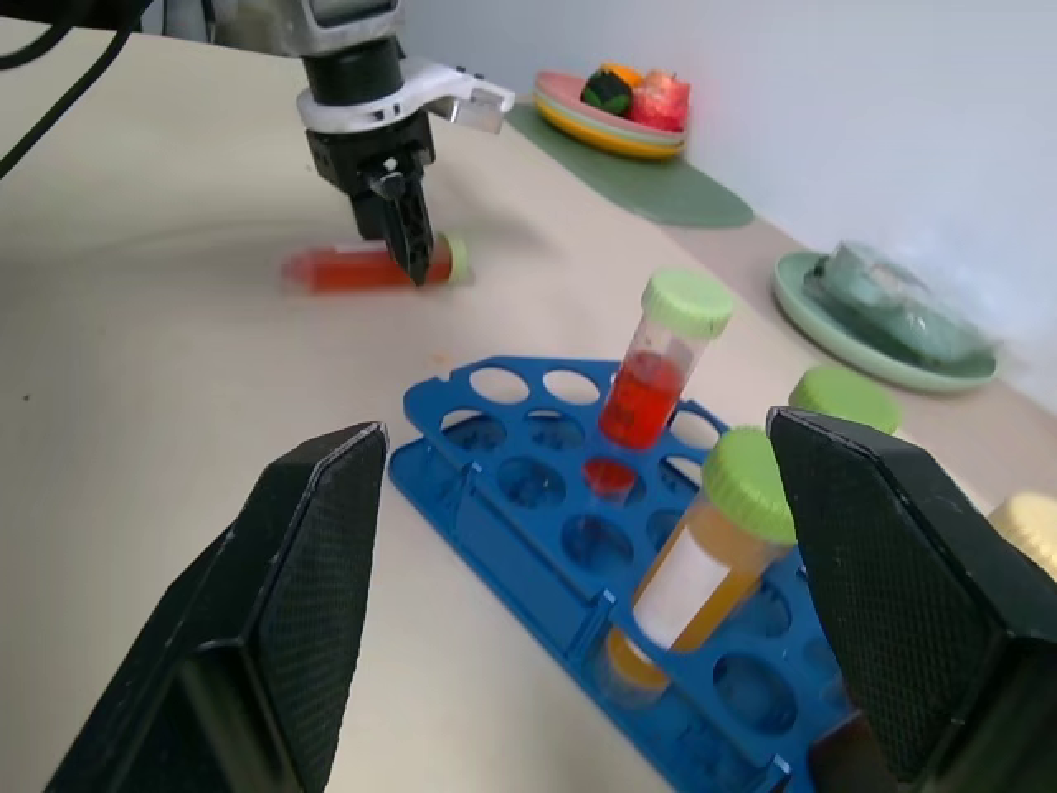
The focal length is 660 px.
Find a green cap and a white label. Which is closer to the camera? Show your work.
Green cap: at (691, 304), depth ≈ 24.2 cm
White label: at (681, 587), depth ≈ 19.3 cm
Comparison: 19.3 < 24.2
Answer: white label
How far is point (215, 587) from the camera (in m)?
0.061
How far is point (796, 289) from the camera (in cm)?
56.6
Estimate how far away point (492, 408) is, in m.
0.283
